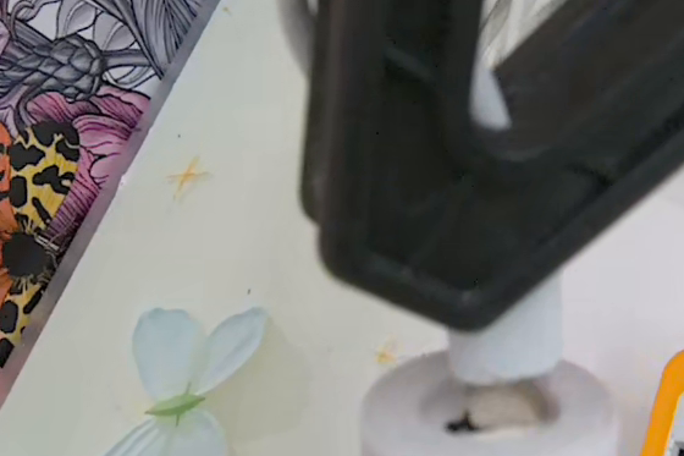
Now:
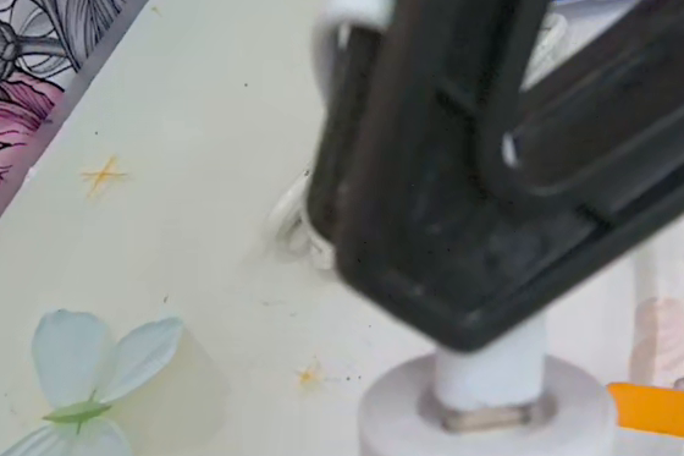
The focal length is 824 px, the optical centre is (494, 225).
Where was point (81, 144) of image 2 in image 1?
[166, 149]
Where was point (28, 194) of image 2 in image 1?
[121, 202]
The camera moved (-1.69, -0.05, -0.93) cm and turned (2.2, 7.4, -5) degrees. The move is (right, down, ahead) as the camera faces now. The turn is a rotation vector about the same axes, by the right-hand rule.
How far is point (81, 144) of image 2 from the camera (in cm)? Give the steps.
Match in image 1: (166, 149)
Lens distortion: small
Corrected for the turn = (166, 149) rotated by (-2.2, -7.4, 5) degrees = (44, 142)
Disparity in x = 44 - 81 = -37 px
Pixels from centre = 44 - 494 = -450 px
Depth = (focal length * move right - pixels from centre * move ahead) / disparity = (824 * (-1.69) - (-450) * (-0.93)) / (-37) = (-1392.56 - 418.5) / (-37) = -1811.06 / (-37) = 48.9 cm
